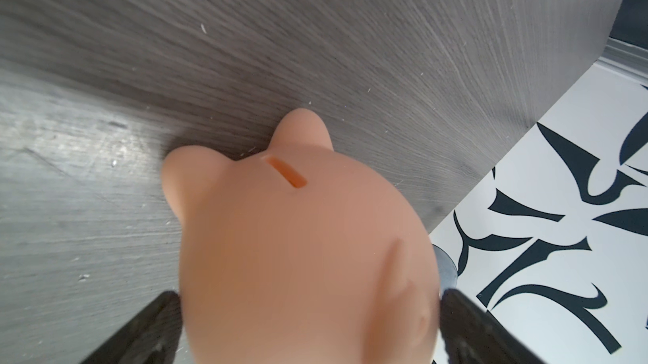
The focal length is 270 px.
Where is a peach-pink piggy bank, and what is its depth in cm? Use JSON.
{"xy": [309, 270], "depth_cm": 7.8}
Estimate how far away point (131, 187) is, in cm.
11.9
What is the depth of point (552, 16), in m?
0.250
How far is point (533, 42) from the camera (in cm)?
26.1
